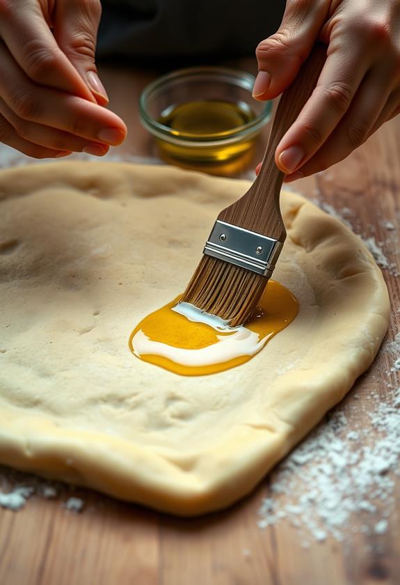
the pastry brush at pixel (251, 223) grasp width: 3.8 cm
the glass bowl at pixel (197, 125) width (real): 9.6 cm
the glass bowl rim at pixel (204, 138) measured length: 9.4 cm
the glass bowl rim at pixel (204, 138) distance from the glass bowl at pixel (197, 125): 4.0 cm
the oil puddle on dough at pixel (210, 335) to the pastry brush at pixel (251, 223) straight line: 6.7 cm
greater camera distance (the glass bowl rim at pixel (204, 138), the pastry brush at pixel (251, 223)): the glass bowl rim
